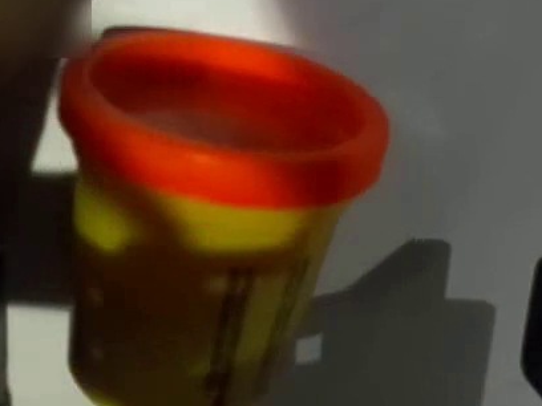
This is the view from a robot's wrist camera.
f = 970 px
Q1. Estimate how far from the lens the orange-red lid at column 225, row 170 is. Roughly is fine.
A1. 5 inches

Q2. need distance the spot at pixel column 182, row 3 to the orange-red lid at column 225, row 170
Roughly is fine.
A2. 2 inches

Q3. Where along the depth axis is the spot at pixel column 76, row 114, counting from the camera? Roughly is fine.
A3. 6 inches

